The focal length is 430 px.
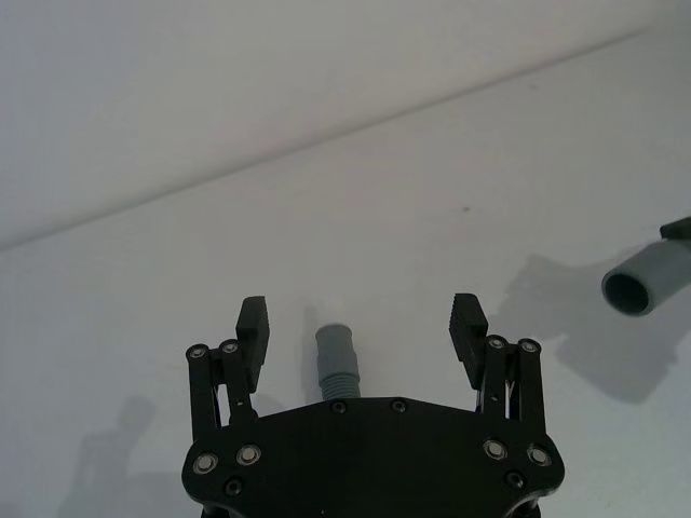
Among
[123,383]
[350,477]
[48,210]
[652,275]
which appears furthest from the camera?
[48,210]

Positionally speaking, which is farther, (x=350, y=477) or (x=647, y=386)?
(x=647, y=386)

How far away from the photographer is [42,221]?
400 mm

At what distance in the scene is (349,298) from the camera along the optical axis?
0.34 m

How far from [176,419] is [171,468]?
3.2 cm

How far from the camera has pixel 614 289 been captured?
0.24 metres

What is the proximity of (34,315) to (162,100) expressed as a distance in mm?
213

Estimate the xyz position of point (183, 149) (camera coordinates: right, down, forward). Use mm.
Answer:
(-163, -112, 427)

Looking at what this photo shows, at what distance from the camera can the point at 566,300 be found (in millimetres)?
319

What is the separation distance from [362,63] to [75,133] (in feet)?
0.94

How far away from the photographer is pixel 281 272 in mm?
367

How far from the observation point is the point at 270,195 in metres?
0.43

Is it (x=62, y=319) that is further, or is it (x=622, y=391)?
(x=62, y=319)

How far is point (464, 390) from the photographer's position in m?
0.28

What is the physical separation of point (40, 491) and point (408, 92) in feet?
1.64

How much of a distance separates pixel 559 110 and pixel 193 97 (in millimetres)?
412

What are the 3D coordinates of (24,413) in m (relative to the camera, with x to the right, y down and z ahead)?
(-0.217, 0.104, 0.284)

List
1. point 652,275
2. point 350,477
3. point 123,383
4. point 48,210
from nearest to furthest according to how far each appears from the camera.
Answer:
point 350,477, point 652,275, point 123,383, point 48,210

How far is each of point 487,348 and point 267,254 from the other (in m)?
0.27

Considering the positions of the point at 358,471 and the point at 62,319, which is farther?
the point at 62,319

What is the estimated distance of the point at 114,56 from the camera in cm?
33.9

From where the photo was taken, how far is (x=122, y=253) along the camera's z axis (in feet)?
1.27

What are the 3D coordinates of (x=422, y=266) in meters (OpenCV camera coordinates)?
(0.065, 0.005, 0.355)
